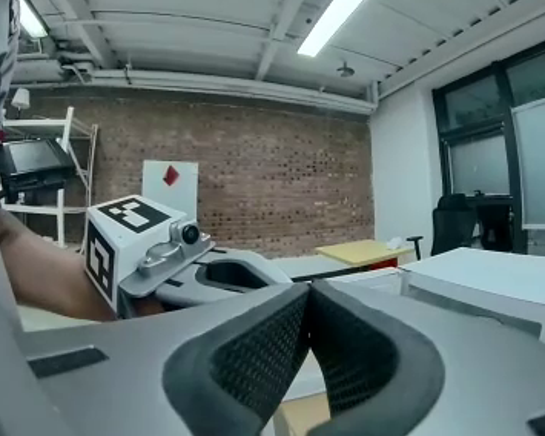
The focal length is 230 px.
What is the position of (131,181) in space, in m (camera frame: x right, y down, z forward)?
(-1.773, -0.388, 2.741)

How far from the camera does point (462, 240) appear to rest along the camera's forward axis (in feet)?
6.54

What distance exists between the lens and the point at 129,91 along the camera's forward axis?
2596 mm

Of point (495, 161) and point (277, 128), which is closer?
point (495, 161)

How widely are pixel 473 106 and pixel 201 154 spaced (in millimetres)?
3591

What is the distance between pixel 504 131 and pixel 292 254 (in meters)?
3.08

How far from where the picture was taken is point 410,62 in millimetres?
2268

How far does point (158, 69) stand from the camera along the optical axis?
276.2 cm

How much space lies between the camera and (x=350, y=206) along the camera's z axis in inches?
137.77

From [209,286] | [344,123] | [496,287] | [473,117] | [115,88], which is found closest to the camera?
[209,286]

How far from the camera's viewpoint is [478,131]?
1.93 meters

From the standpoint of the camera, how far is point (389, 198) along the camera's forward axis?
3251mm

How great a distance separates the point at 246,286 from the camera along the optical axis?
0.738 feet

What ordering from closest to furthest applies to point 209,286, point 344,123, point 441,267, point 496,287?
point 209,286
point 496,287
point 441,267
point 344,123

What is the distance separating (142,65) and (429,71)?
12.631 ft

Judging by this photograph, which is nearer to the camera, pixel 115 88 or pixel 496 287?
pixel 496 287

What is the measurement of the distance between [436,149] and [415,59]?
50.01 inches

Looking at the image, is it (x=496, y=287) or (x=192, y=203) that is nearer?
(x=496, y=287)

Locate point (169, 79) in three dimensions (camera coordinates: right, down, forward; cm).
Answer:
(-127.7, -156.8, 237.3)

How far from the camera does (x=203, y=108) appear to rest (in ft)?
9.37

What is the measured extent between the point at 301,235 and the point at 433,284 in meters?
2.95

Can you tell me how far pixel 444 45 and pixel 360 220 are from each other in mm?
2778

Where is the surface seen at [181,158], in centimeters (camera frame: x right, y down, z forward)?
(-117.0, -71.7, 286.5)
